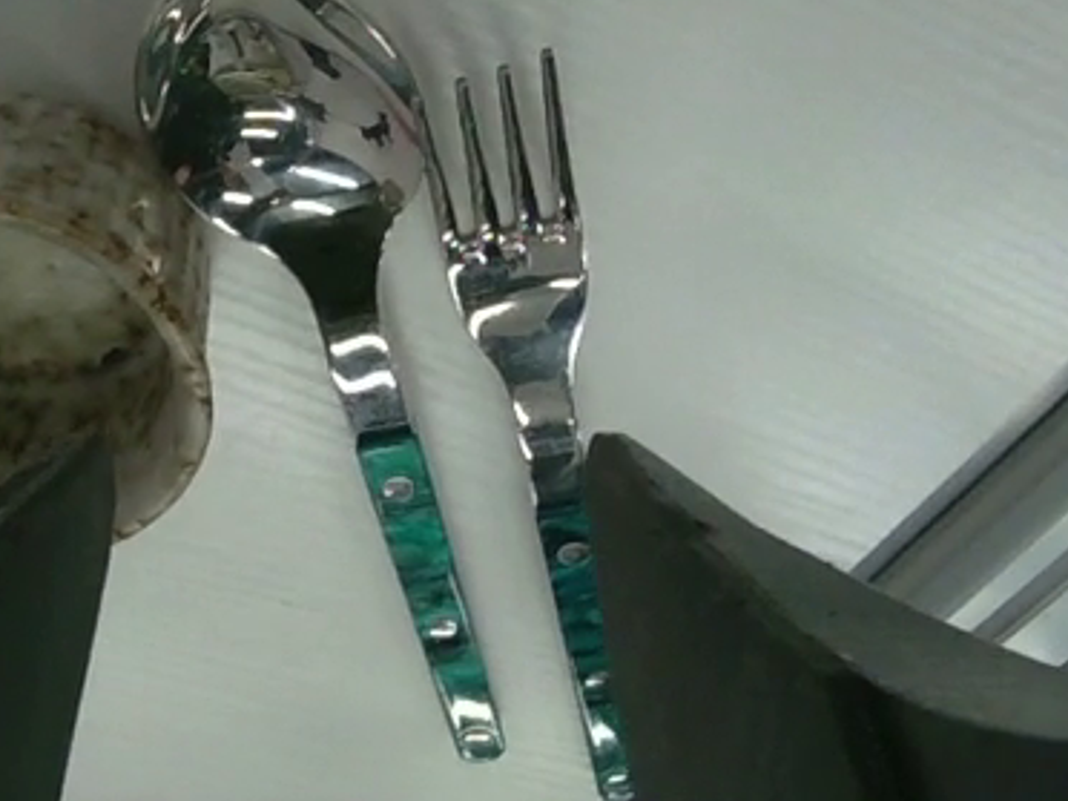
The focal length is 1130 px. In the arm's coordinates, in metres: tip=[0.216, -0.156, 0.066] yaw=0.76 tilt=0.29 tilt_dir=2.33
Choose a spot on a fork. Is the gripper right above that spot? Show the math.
Fork: pixel (518, 271)
Where the gripper would land: (347, 284)
Offset right in the image ~ 0.029 m
Offset up in the image ~ -0.003 m
Image right, in the arm's axes = (cos(yaw), sin(yaw)) = (cos(0.76), sin(0.76)) = (0.725, 0.689)
Image up, in the arm's axes = (-sin(yaw), cos(yaw)) = (-0.689, 0.725)
Move = offset right * image right + offset up * image up = 0.029 * (0.725, 0.689) + (-0.003) * (-0.689, 0.725) = (0.023, 0.018) m
Target = tip + move = (0.216, -0.156) + (0.023, 0.018) = (0.239, -0.138) m
Length of the move = sqrt(0.023**2 + 0.018**2) = 0.029 m
Lined up (within 0.02 m)? 0.029 >= 0.02, so no
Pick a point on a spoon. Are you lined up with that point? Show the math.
Spoon: pixel (279, 122)
Where the gripper would land: (347, 284)
Offset right in the image ~ -0.010 m
Offset up in the image ~ 0.030 m
Image right, in the arm's axes = (cos(yaw), sin(yaw)) = (cos(0.76), sin(0.76)) = (0.725, 0.689)
Image up, in the arm's axes = (-sin(yaw), cos(yaw)) = (-0.689, 0.725)
Move = offset right * image right + offset up * image up = -0.010 * (0.725, 0.689) + 0.030 * (-0.689, 0.725) = (-0.028, 0.015) m
Target = tip + move = (0.216, -0.156) + (-0.028, 0.015) = (0.188, -0.141) m
Length of the move = sqrt((-0.028)**2 + 0.015**2) = 0.032 m
Lined up (within 0.02 m)? 0.032 >= 0.02, so no
